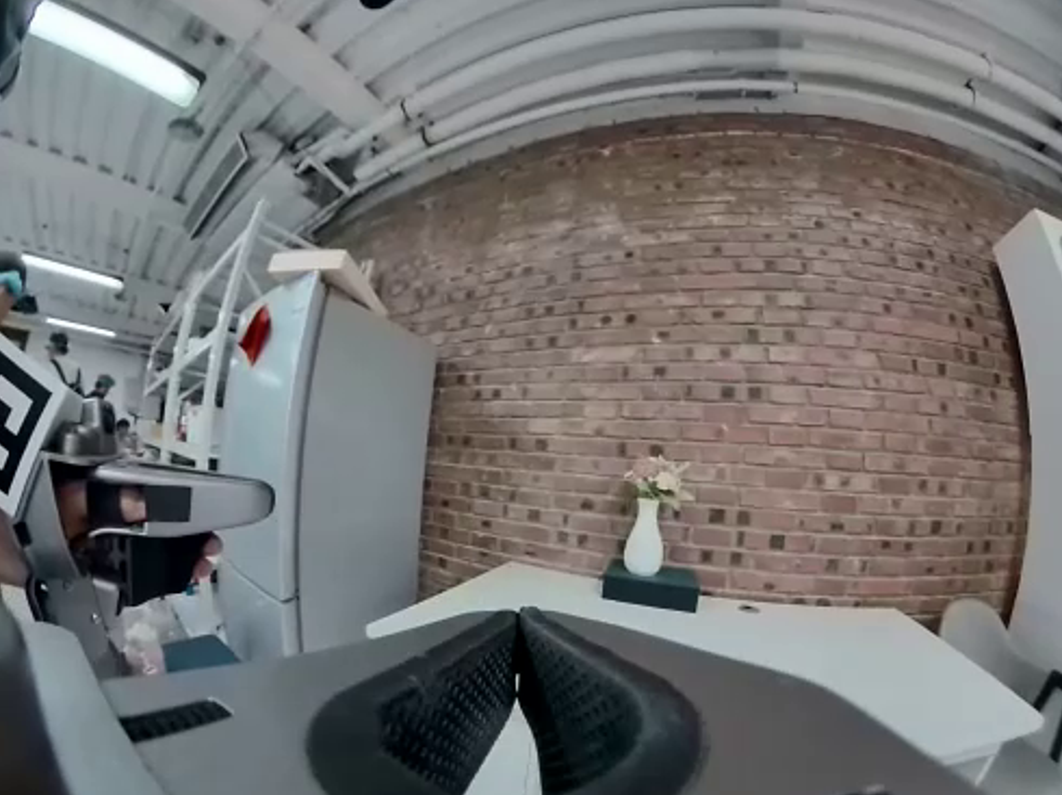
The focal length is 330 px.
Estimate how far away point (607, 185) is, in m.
1.099
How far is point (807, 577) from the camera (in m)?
0.729
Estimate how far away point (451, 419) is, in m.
1.282
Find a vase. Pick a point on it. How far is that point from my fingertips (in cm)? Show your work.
Where the fingertips would meet: pixel (497, 599), depth ≈ 10.7 cm
Vase: pixel (644, 553), depth ≈ 82.4 cm
Forward = object depth - fingertip depth = 82.4 - 10.7 = 71.7 cm
Right of the fingertips ≈ 34.6 cm
Down from the fingertips ≈ 23.7 cm
Straight-line distance = √(forward² + right² + down²) = √(71.7² + 34.6² + 23.7²) = 83.1 cm
